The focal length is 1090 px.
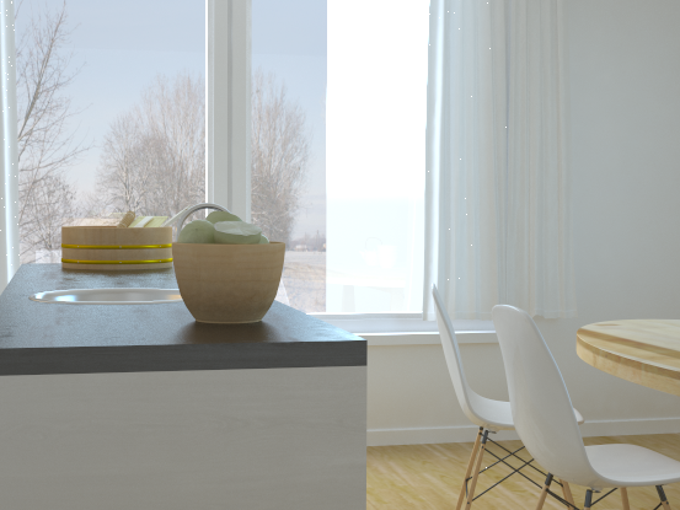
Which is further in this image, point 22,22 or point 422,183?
point 422,183

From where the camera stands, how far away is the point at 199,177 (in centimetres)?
512

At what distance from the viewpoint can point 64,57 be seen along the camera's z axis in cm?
494

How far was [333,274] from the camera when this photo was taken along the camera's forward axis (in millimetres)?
5311

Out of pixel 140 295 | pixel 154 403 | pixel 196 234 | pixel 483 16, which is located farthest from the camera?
pixel 483 16

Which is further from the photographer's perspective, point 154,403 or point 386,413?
point 386,413

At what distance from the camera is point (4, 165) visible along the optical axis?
4731mm

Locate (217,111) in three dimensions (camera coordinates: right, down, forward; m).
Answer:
(-0.58, -0.68, 5.10)

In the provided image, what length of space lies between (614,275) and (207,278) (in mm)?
4047

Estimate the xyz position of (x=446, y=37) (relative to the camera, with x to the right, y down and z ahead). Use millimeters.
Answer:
(513, -1049, 5270)

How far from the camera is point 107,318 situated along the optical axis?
6.47 ft

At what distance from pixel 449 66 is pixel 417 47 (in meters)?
0.20

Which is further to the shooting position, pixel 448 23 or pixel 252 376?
pixel 448 23

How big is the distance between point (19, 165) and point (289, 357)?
3584mm

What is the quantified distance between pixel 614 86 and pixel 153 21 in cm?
231

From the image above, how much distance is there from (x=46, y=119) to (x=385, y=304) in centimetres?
185

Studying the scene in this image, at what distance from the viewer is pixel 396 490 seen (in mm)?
4462

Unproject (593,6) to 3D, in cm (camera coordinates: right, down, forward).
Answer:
(126, -124, 549)

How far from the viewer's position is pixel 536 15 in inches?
211

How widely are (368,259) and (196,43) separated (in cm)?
133

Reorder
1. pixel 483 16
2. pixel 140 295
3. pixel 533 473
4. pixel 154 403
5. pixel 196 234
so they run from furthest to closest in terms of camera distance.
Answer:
1. pixel 483 16
2. pixel 533 473
3. pixel 140 295
4. pixel 196 234
5. pixel 154 403

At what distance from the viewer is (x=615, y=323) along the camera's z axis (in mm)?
4097

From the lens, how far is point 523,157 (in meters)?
5.35
